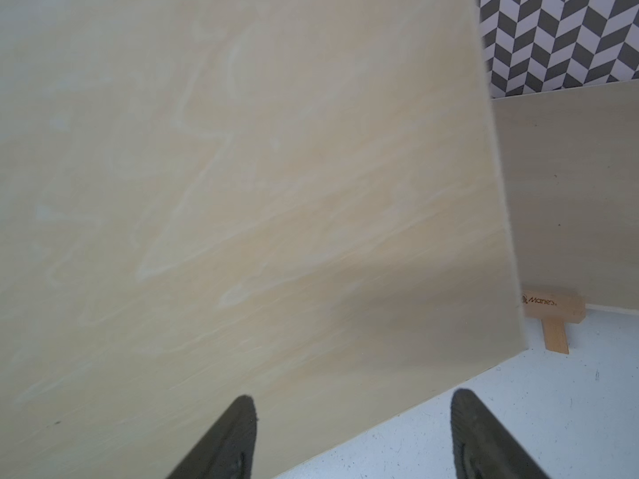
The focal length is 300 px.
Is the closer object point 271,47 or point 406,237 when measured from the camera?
point 271,47

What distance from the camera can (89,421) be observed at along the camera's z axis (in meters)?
0.136

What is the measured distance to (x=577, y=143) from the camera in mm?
402

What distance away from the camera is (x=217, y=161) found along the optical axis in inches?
4.14

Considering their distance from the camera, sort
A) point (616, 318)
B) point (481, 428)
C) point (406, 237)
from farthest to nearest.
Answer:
point (616, 318) → point (406, 237) → point (481, 428)

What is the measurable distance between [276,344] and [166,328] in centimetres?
4.9

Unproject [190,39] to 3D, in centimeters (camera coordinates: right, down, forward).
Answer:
(-3.6, -5.3, 8.5)

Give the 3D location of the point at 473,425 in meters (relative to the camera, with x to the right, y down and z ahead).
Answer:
(0.039, 0.044, 0.074)

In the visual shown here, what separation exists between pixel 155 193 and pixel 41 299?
55 mm

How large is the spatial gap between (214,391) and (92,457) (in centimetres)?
5.9

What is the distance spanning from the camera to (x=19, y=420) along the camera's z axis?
0.141 meters

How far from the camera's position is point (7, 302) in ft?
0.378

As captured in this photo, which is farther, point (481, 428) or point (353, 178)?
point (353, 178)

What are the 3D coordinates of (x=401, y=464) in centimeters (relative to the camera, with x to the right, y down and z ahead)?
(9.0, 23.0, 32.7)

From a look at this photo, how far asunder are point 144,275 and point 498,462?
4.94 inches

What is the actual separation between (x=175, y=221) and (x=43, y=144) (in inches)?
1.73

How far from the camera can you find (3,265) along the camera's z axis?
11.0cm

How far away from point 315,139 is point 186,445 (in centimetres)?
16.8

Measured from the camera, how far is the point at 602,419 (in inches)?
11.26

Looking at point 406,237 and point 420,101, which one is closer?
point 420,101

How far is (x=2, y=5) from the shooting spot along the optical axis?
0.078 meters

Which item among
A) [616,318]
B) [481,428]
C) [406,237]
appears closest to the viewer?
[481,428]

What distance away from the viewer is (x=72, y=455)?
144 mm
